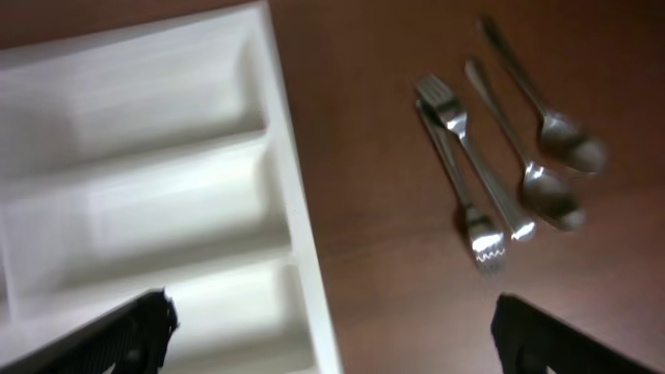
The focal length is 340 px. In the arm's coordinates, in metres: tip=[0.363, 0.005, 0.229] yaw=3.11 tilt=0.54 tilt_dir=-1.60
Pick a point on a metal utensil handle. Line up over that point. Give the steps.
Metal utensil handle: at (521, 222)
Spot straight below the gripper: (331, 249)
Gap right in the image ≈ 0.185 m
Gap up in the image ≈ 0.027 m
Image right, in the arm's axes = (cos(yaw), sin(yaw)) = (cos(3.11), sin(3.11)) = (-1.000, 0.032)
Image up, in the arm's axes = (-sin(yaw), cos(yaw)) = (-0.032, -1.000)
Move = gap right * image right + gap up * image up = 0.185 * (-1.000, 0.032) + 0.027 * (-0.032, -1.000) = (-0.186, -0.021) m
Goal = tip + move = (0.363, 0.005) + (-0.186, -0.021) = (0.177, -0.016) m
Distance to move = sqrt((-0.186)^2 + (-0.021)^2) = 0.187 m
Already lined up (within 0.02 m)? 0.187 >= 0.02, so no
